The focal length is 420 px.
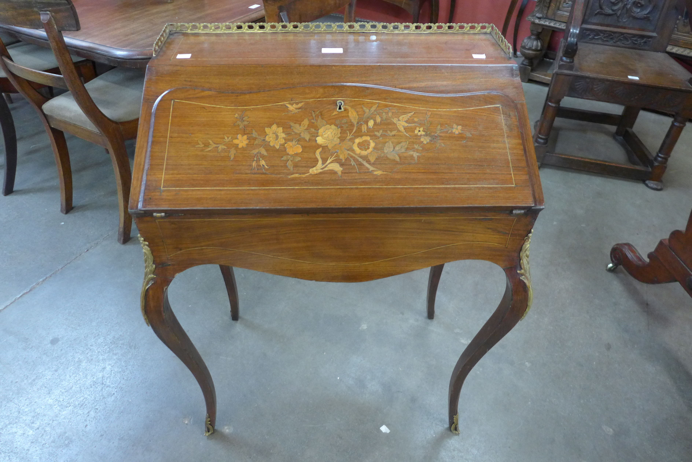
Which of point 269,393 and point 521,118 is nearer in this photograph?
point 521,118

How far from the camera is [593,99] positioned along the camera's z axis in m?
2.22

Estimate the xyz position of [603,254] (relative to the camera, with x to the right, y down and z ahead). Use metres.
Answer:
(1.23, 0.11, 1.99)

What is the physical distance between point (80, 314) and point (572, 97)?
106 inches

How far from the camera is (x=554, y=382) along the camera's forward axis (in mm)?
1481

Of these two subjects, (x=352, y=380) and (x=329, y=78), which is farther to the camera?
(x=352, y=380)

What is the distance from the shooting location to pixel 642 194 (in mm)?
2340

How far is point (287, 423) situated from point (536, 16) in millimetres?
3064

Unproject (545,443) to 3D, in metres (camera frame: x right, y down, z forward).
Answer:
(0.63, 0.68, 1.33)

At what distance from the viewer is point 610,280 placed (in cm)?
188

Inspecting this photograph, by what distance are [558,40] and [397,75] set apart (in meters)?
3.14

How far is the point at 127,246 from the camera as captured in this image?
1.99 m

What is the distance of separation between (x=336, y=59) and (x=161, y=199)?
51 cm

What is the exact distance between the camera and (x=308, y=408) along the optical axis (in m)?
1.40

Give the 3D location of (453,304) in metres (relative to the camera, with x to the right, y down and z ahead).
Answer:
(0.45, 0.31, 1.76)

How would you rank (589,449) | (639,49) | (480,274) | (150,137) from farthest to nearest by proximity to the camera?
(639,49)
(480,274)
(589,449)
(150,137)

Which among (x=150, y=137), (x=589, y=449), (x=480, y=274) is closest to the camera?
(x=150, y=137)

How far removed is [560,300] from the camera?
1777mm

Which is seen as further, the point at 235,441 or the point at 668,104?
the point at 668,104

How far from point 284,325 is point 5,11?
54.3 inches

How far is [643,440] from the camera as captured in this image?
1334 millimetres

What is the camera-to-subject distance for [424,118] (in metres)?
0.90

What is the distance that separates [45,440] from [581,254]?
7.37 feet
